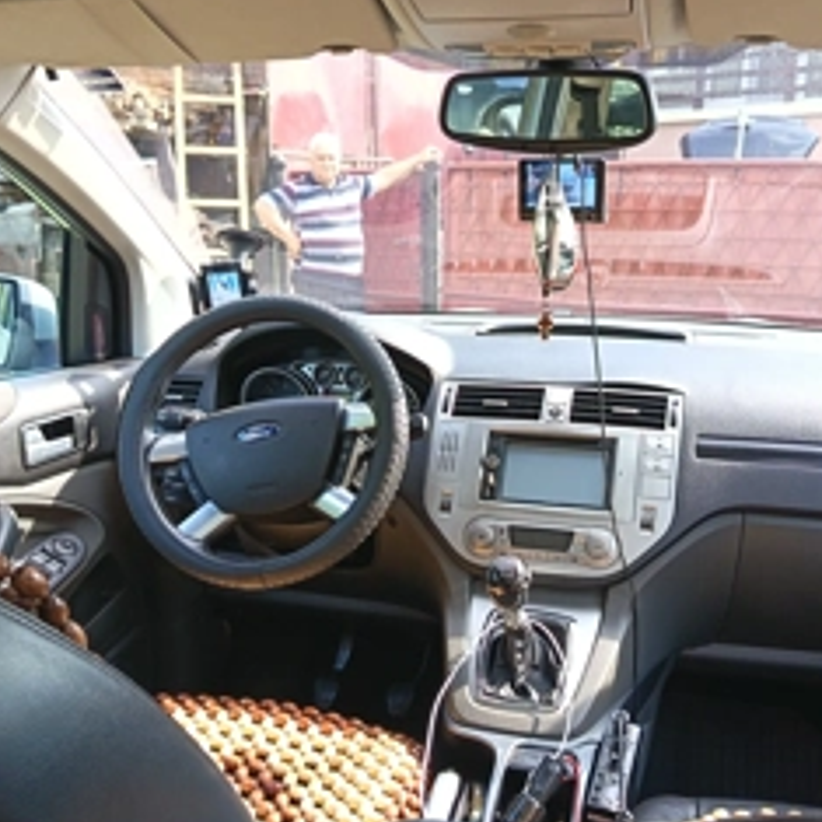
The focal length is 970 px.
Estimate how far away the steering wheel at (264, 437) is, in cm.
126.9
